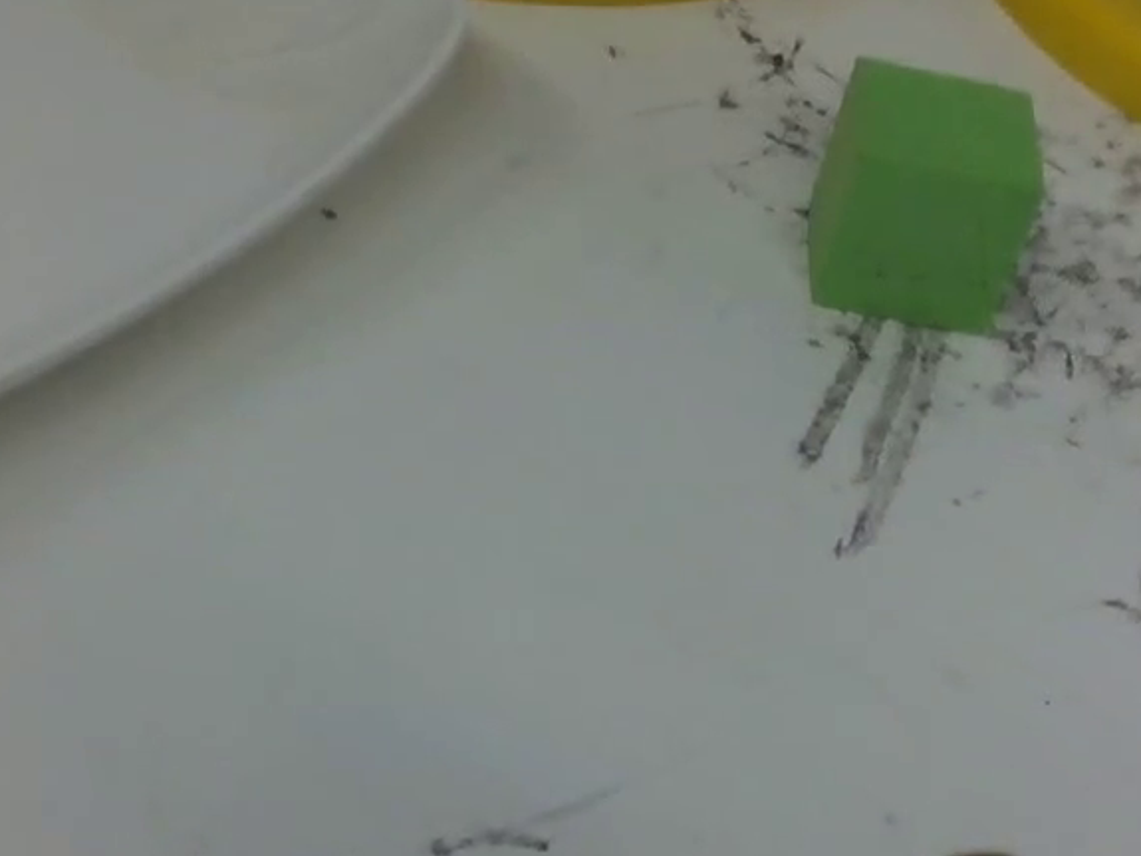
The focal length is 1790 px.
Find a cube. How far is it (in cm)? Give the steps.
Location: (933, 157)
Edge pixels: (901, 321), (954, 76)
Size in the image = √((954 − 901)² + (321 − 76)²) = 251 px
Real size ≈ 4.7 cm
Distance from the camera = focal length × real size / size in the image = 1790 × 4.7 / 251 = 33.5 cm
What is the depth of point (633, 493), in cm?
30.2
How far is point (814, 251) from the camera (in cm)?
35.2
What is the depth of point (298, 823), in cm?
24.5
